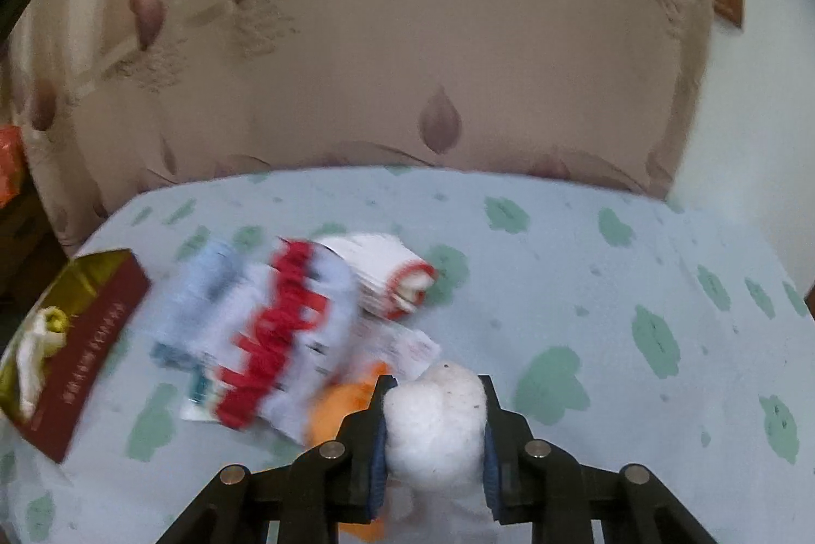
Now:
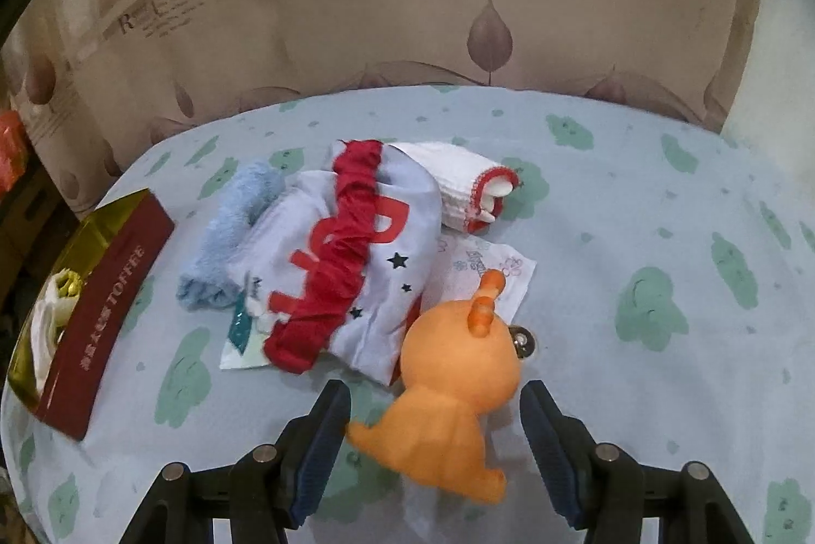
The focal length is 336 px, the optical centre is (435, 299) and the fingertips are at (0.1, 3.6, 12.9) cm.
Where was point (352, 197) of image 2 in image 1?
[284, 292]
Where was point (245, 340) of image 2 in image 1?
[202, 399]
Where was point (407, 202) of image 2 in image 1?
[328, 297]
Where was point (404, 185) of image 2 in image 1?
[328, 282]
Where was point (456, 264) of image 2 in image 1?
[370, 349]
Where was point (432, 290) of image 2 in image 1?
[346, 371]
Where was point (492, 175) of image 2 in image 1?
[408, 270]
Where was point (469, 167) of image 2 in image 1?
[389, 263]
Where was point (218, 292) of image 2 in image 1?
[184, 355]
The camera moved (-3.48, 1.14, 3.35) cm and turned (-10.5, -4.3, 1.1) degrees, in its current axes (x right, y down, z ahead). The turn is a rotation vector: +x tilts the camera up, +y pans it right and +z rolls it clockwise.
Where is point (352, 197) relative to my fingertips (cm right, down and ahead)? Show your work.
Same point in image 1: (284, 292)
Lens distortion: too large to triangulate
Estimated depth: about 14.9 cm
Right of the camera: about -3.9 cm
Down from the camera: about -4.8 cm
From the fingertips = (right, down, depth) - fingertips = (-3.9, -4.8, 14.9) - (0.1, 3.6, 12.9) = (-4.0, -8.4, 2.0) cm
If I closed now, would that point be between the fingertips? no
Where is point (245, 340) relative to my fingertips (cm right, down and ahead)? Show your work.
Same point in image 1: (202, 399)
Lens distortion: too large to triangulate
Estimated depth: about 16.2 cm
Right of the camera: about -10.4 cm
Down from the camera: about 2.3 cm
From the fingertips = (right, down, depth) - fingertips = (-10.4, 2.3, 16.2) - (0.1, 3.6, 12.9) = (-10.5, -1.3, 3.3) cm
If I closed now, would that point be between the fingertips? no
